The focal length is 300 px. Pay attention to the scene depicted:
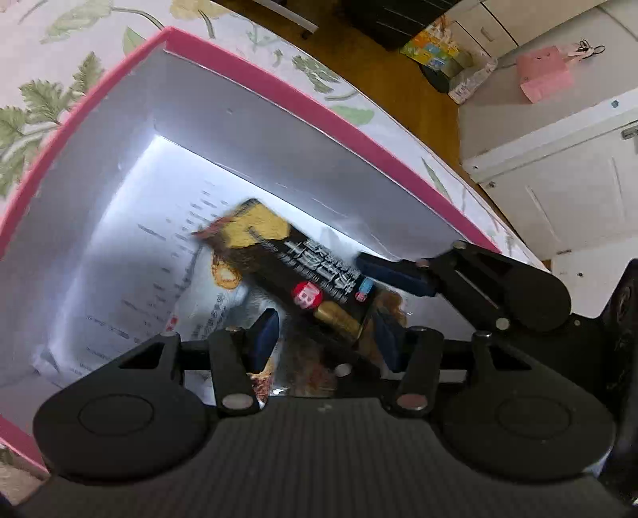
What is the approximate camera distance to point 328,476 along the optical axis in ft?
0.131

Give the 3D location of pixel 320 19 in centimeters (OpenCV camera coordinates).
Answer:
(-1.0, -95.7, 99.4)

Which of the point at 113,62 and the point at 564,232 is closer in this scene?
the point at 113,62

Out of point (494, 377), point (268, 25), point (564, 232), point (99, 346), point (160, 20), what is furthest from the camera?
point (564, 232)

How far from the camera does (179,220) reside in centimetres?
19.7

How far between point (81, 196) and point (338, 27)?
1320mm

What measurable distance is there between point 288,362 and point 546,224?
68.21 inches

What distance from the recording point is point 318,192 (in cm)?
21.6

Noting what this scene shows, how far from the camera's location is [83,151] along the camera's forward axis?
0.336 ft

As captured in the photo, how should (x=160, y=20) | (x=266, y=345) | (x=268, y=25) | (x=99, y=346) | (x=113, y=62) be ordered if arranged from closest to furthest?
1. (x=266, y=345)
2. (x=99, y=346)
3. (x=113, y=62)
4. (x=160, y=20)
5. (x=268, y=25)

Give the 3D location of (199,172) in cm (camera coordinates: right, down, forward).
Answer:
(-9.4, -5.6, 21.0)

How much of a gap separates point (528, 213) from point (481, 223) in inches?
49.68

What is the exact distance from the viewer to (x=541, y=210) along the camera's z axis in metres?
1.267

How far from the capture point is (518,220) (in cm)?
140.6

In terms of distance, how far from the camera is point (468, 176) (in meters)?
1.298

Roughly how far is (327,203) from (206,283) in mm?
107

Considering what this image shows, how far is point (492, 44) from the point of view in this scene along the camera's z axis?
112.8 cm

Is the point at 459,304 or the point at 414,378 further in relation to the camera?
the point at 459,304

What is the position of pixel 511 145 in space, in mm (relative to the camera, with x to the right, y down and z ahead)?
(814, -436, 1047)

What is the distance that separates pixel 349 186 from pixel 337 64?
101.6 centimetres

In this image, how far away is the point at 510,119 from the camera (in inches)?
41.94

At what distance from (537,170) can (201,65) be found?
1.445 metres
